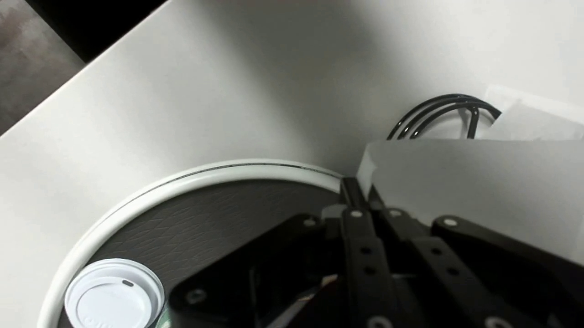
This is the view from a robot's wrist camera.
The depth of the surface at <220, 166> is 34.3 cm.
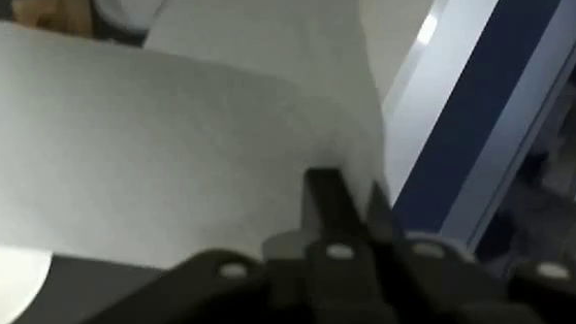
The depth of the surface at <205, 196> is 17.6 cm.
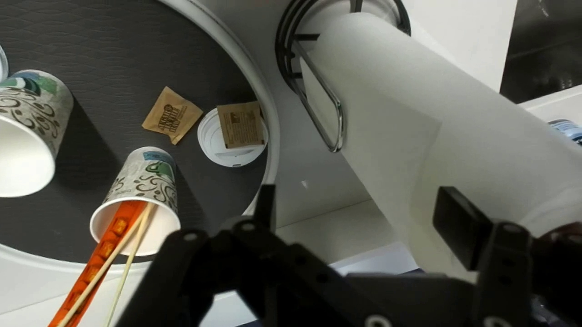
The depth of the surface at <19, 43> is 33.2 cm.
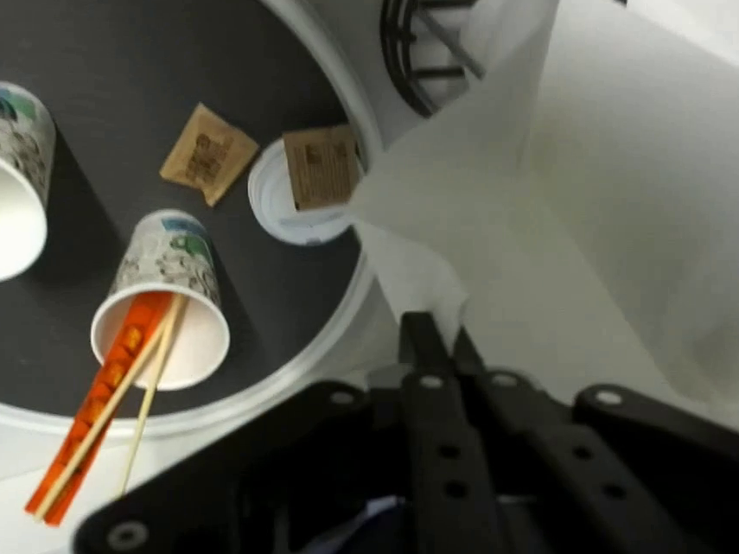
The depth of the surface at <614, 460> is 9.9 cm.
